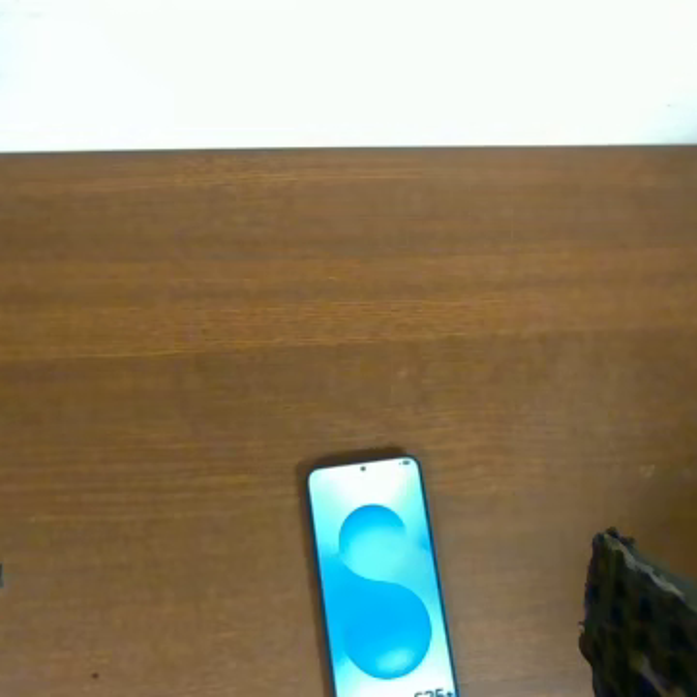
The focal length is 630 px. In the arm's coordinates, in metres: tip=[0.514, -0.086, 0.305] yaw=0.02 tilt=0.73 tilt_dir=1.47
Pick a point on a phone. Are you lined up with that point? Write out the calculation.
Phone: at (390, 655)
Where the gripper would land if lowered vertically: (244, 533)
Offset right in the picture ≈ 0.090 m
Offset up in the picture ≈ -0.071 m
Picture right, in the arm's axes = (cos(yaw), sin(yaw)) = (cos(0.02), sin(0.02)) = (1.000, 0.020)
Picture up, in the arm's axes = (-sin(yaw), cos(yaw)) = (-0.020, 1.000)
Move = offset right * picture right + offset up * picture up = 0.090 * (1.000, 0.020) + (-0.071) * (-0.020, 1.000) = (0.091, -0.069) m
Target = tip + move = (0.514, -0.086) + (0.091, -0.069) = (0.605, -0.155) m
Distance to move = sqrt(0.091^2 + (-0.069)^2) = 0.114 m
Lined up (within 0.02 m)? 0.114 >= 0.02, so no
